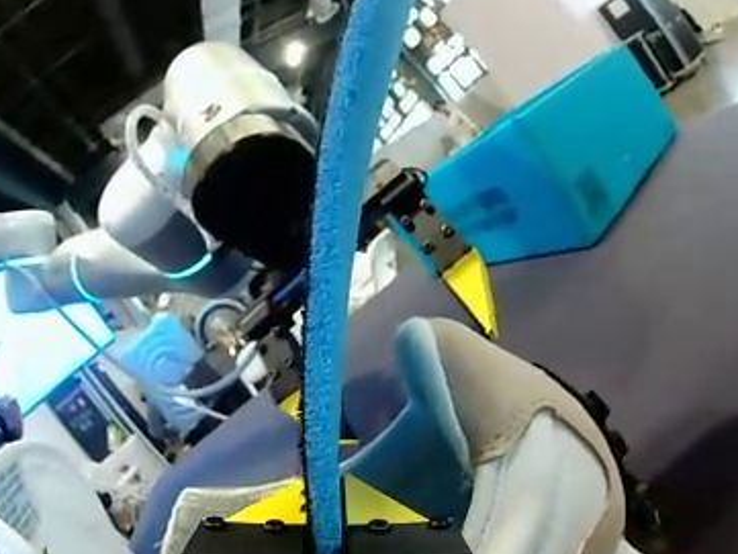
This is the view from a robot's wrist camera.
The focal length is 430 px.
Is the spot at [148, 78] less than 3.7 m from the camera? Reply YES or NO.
NO
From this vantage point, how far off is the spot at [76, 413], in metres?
~3.910 m
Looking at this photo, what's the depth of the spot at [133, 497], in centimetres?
~315.7 cm
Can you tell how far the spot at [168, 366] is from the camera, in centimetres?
~280.1 cm
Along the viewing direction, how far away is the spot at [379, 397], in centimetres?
~42.3 cm
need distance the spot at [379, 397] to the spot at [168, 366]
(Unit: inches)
~111.3 in
